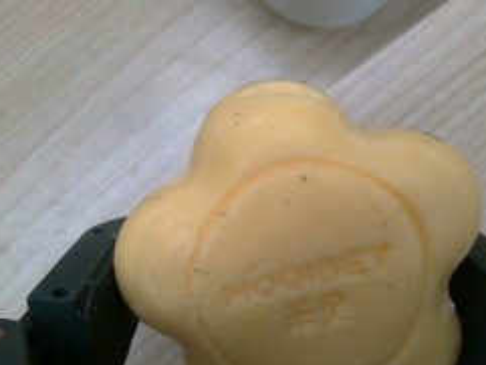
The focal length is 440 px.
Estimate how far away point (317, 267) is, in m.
0.063
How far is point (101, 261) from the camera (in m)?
0.078
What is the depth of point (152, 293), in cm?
6.7
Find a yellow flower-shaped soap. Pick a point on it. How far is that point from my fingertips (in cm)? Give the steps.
Where the fingertips would meet: at (273, 250), depth: about 11.2 cm
Yellow flower-shaped soap: at (289, 257), depth: about 6.3 cm
Forward = object depth - fingertip depth = 6.3 - 11.2 = -4.9 cm
Right of the fingertips: about -0.2 cm
Down from the fingertips: about 0.0 cm
Straight-line distance = sqrt(forward^2 + right^2 + down^2) = sqrt((-4.9)^2 + (-0.2)^2 + 0.0^2) = 4.9 cm
